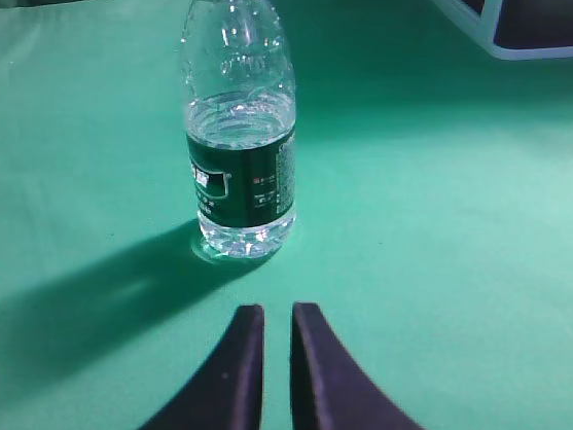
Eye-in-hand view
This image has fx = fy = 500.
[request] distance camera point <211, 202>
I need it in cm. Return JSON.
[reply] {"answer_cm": 27.8}
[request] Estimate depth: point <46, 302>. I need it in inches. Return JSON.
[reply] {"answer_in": 11.1}
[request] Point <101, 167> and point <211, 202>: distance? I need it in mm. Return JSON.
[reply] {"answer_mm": 148}
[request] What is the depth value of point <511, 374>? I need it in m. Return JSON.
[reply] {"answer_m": 0.249}
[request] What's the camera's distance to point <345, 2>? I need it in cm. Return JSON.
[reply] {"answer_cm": 67.1}
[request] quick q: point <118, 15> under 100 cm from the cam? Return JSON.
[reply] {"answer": true}
